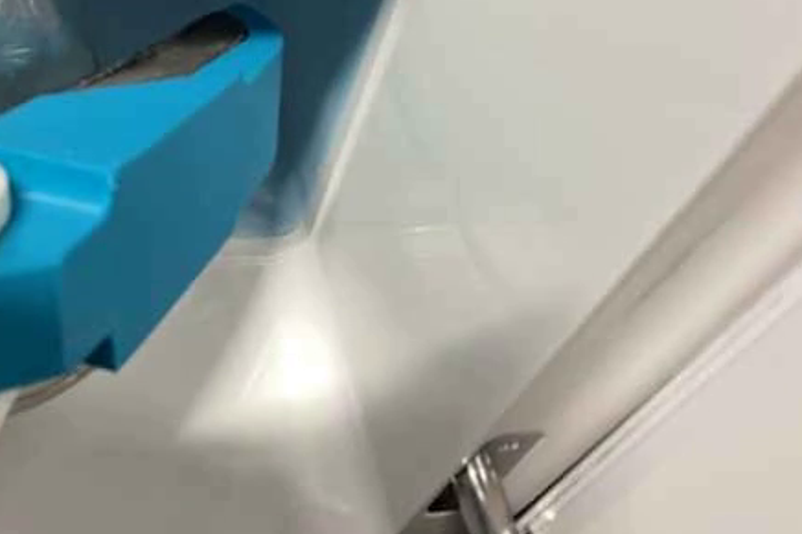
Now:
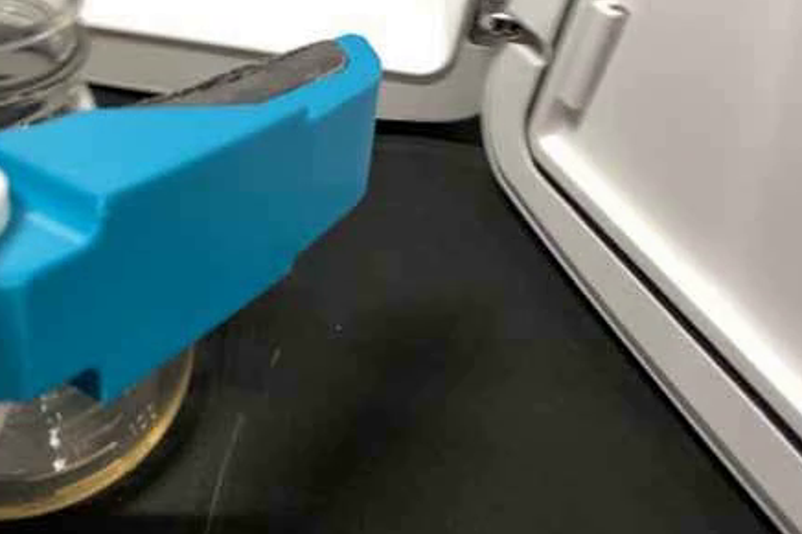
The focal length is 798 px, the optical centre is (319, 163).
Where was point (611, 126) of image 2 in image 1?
out of view
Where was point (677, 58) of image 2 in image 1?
out of view
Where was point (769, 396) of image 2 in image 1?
out of view
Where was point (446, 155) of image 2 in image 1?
out of view
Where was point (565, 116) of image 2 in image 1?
out of view
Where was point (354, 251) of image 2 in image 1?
out of view
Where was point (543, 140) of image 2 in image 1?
out of view
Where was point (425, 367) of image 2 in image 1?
out of view
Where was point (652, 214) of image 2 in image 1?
out of view
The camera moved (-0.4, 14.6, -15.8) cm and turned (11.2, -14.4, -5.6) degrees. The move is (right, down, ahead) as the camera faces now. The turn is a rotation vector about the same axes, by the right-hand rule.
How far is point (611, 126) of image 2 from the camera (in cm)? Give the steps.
Same point in image 1: out of view, so can't triangulate
Estimated depth ≈ 23.9 cm
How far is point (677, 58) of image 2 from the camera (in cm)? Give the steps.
Same point in image 1: out of view, so can't triangulate
Estimated depth ≈ 21.5 cm
